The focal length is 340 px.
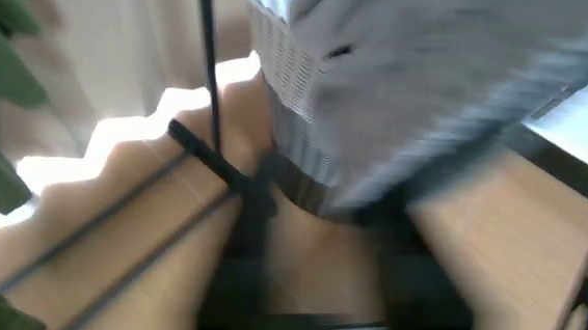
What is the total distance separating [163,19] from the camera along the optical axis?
2.169ft

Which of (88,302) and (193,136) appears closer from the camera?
(88,302)

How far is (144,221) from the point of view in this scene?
2.232 ft

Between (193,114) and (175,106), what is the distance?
48 mm

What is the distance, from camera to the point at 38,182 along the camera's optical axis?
67.9cm

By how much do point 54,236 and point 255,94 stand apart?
1.806 feet

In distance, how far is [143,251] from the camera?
65.1 cm

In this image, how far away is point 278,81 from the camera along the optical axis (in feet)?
1.663

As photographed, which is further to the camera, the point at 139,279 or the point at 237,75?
the point at 237,75

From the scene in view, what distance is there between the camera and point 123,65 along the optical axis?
2.154 feet

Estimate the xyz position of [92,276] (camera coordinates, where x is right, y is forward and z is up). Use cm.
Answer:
(-36.8, 60.9, -20.5)

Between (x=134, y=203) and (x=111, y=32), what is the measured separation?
0.331 m

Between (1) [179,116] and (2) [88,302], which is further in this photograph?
(1) [179,116]

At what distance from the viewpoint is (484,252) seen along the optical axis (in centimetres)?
78.9

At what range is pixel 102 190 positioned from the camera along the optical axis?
2.282 ft

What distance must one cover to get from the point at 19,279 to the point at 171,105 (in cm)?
46.0

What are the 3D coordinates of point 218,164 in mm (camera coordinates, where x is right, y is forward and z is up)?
(-172, 775, 2)

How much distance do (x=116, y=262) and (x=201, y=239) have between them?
16.0 centimetres

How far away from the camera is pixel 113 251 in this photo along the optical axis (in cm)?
63.9

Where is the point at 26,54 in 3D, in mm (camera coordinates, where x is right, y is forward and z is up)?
(-419, 522, 174)

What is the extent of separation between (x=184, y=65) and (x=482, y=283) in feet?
2.720
